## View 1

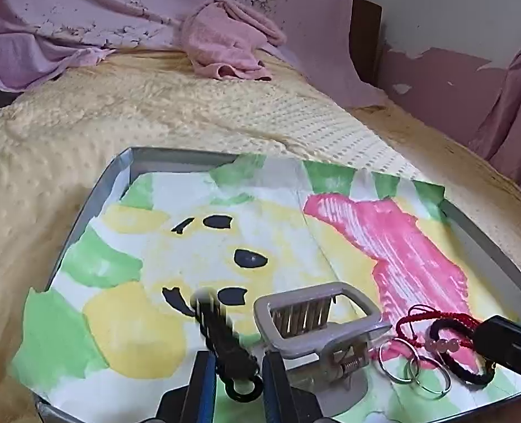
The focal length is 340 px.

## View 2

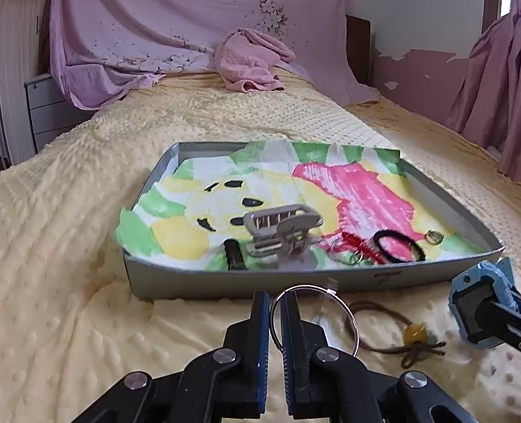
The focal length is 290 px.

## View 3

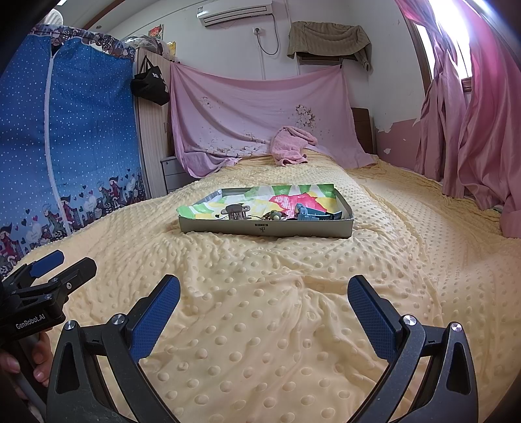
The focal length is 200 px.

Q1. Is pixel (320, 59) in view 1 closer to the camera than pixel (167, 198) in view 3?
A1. nope

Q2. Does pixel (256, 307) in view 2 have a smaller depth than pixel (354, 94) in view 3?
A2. yep

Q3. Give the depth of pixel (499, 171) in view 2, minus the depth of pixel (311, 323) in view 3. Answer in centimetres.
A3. 49.8 cm

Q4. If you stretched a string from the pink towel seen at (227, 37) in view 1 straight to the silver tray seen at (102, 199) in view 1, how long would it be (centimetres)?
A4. 94.6 cm

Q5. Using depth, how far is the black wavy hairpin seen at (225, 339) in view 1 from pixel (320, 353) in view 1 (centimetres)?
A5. 4.1 cm

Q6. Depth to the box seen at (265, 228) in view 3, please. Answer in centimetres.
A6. 35.3 cm

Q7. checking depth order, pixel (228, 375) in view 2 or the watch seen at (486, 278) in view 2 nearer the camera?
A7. pixel (228, 375) in view 2

